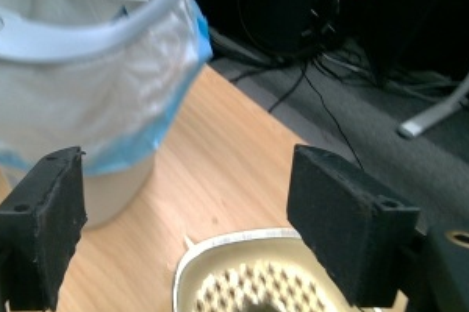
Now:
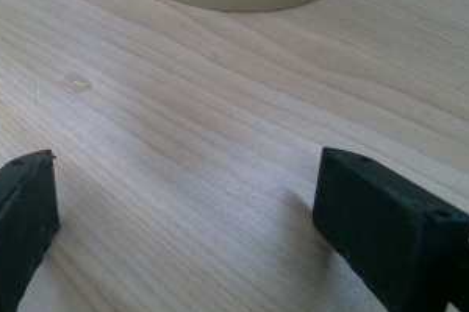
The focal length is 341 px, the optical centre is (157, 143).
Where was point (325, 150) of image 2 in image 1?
on the gripper
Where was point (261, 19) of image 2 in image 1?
out of view
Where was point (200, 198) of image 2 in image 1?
out of view
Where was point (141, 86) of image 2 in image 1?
out of view
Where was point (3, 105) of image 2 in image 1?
out of view
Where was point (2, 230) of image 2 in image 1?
on the gripper
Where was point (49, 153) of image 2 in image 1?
on the gripper
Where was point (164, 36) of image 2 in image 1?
out of view
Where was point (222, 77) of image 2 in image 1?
out of view
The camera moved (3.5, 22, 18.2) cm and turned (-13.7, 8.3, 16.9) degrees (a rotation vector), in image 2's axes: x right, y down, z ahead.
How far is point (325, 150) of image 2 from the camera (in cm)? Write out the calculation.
In image 1: it moves with the camera, so can't triangulate
Estimated depth ≈ 8.6 cm
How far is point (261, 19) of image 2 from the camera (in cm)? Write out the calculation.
In image 1: out of view, so can't triangulate
Estimated depth ≈ 14.3 cm
